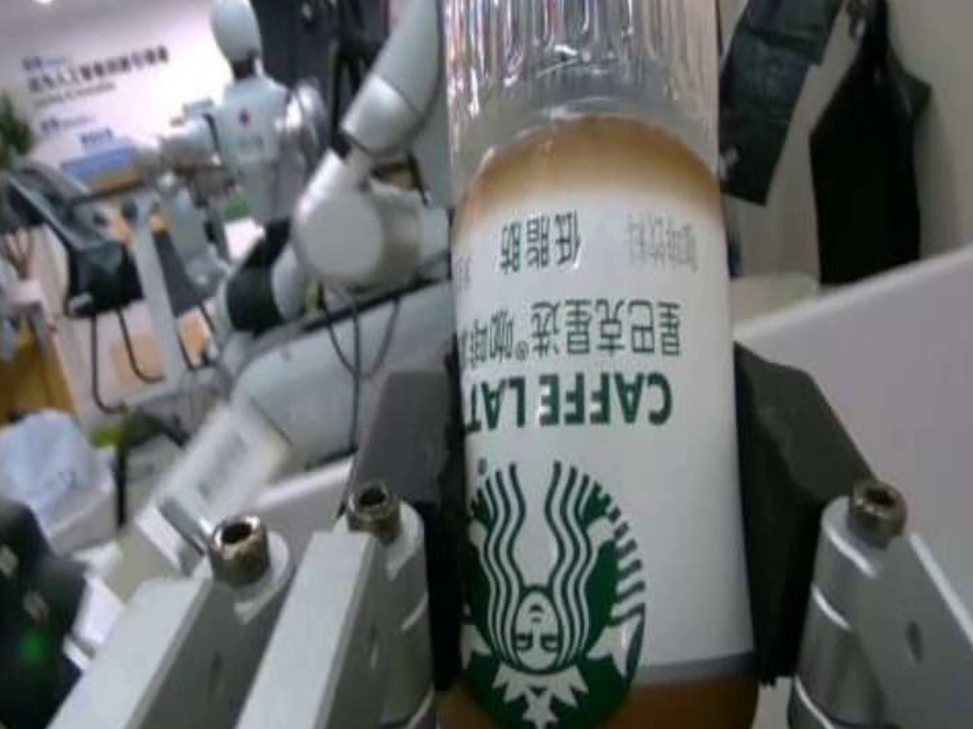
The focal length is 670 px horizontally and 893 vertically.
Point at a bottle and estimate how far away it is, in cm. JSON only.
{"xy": [602, 690], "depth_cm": 9.6}
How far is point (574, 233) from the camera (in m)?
0.11
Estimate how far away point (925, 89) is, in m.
1.09
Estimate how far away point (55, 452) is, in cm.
173.5
